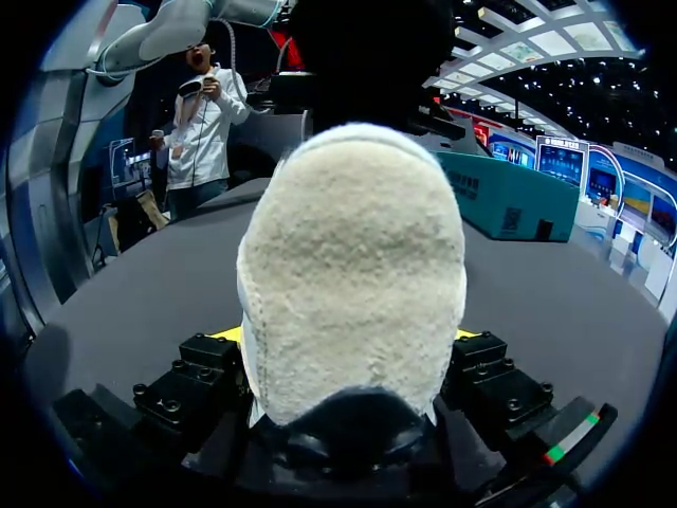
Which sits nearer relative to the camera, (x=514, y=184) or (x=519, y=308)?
(x=519, y=308)

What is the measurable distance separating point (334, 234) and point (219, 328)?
14.5 centimetres

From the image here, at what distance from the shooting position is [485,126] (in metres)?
4.496

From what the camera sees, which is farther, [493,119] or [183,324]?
[493,119]

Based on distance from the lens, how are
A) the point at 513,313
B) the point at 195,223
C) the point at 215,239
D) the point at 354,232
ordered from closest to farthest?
the point at 354,232 < the point at 513,313 < the point at 215,239 < the point at 195,223

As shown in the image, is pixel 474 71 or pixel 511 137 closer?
pixel 474 71

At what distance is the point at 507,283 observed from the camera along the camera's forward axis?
20.9 cm

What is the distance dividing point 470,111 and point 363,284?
20.833 feet

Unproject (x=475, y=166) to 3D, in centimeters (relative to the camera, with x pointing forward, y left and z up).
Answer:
(37.9, -26.7, 15.5)

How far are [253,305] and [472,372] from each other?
74 millimetres

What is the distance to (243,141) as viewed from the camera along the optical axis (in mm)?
2210

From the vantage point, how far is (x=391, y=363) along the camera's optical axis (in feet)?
0.169

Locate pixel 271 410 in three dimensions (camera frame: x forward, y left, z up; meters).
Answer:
(0.052, 0.022, -0.051)

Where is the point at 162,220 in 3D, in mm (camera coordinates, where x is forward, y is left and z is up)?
(1347, 1429, 181)

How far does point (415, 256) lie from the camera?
0.054 metres

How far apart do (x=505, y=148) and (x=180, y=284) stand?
6986 mm

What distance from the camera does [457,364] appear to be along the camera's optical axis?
0.222 feet

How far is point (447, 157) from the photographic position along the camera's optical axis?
496 mm

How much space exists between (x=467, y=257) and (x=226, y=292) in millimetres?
289

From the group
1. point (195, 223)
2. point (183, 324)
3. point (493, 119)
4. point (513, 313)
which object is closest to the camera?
point (183, 324)

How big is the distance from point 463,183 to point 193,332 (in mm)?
521

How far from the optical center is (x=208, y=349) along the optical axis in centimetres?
6.5

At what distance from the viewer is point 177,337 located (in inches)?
4.91
